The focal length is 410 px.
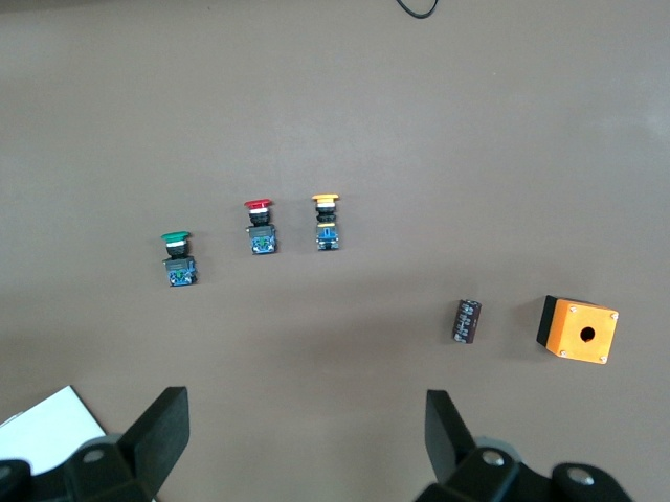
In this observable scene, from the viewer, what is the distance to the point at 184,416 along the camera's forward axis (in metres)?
0.15

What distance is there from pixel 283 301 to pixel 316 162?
218 mm

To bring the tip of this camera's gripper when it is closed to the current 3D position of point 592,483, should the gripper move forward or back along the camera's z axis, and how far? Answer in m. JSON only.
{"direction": "back", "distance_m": 0.071}

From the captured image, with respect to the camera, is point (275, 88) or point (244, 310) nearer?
point (275, 88)

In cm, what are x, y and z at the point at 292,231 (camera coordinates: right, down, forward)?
(-6.8, -3.2, 61.5)

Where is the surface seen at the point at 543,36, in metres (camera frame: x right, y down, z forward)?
(0.299, -0.314, 0.581)

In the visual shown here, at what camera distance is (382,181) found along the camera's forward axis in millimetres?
606

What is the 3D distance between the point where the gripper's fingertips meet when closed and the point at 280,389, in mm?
511

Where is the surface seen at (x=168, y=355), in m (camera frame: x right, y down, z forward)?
(-0.268, 0.162, 0.638)

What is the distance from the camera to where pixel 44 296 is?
628 millimetres

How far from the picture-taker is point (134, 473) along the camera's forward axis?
0.11 meters

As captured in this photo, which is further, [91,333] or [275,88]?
[91,333]

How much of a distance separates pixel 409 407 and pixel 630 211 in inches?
17.86

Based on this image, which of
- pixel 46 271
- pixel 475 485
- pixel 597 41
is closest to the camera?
pixel 475 485

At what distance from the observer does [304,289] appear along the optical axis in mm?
625

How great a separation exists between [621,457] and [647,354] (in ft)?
0.58

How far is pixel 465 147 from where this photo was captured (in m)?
0.60

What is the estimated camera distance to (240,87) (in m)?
0.59

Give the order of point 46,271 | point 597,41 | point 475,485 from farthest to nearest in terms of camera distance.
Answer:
point 46,271
point 597,41
point 475,485

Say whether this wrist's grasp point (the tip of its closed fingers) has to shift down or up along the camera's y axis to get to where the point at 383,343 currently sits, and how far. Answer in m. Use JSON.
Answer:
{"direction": "down", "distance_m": 0.083}

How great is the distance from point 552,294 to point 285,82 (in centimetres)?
51.7

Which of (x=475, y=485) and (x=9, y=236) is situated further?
(x=9, y=236)

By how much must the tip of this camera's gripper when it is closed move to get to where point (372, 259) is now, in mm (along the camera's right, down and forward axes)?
(63, -49, 456)

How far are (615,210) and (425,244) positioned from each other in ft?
0.96

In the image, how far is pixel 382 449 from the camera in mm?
654

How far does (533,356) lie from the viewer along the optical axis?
63.5 centimetres

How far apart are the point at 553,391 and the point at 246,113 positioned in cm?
64.3
